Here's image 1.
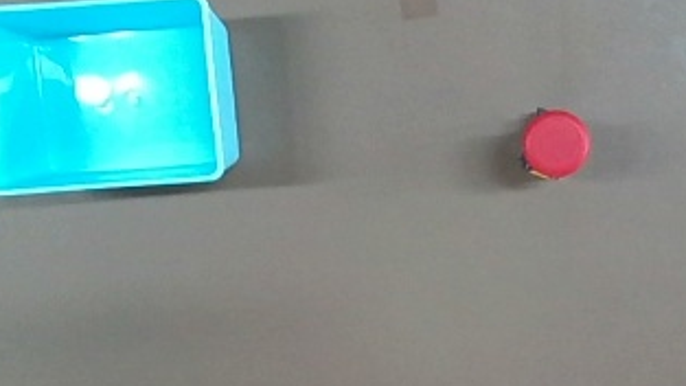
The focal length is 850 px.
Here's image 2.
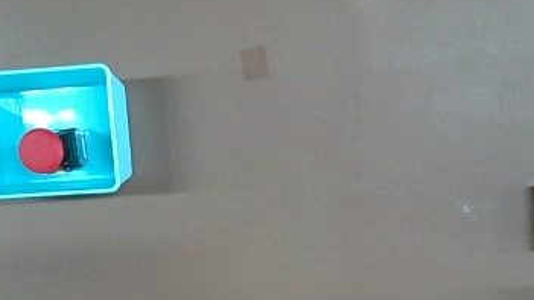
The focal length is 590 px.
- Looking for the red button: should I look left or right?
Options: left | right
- left
